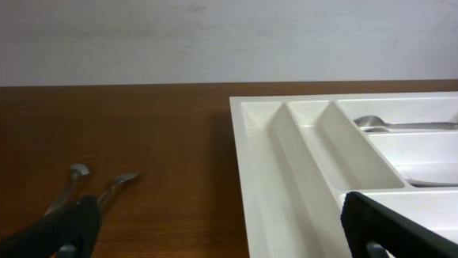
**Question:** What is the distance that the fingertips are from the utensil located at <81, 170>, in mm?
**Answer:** ~326 millimeters

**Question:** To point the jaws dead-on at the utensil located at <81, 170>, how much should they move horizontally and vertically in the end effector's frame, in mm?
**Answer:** Left by 196 millimeters, down by 150 millimeters

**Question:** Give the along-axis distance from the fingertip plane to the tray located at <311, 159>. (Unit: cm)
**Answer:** ~18.4 centimeters

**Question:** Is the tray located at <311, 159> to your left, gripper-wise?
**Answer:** No

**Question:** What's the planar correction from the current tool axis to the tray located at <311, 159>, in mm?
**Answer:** Right by 107 millimeters, down by 111 millimeters

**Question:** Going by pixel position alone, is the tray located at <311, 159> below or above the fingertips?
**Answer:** Above

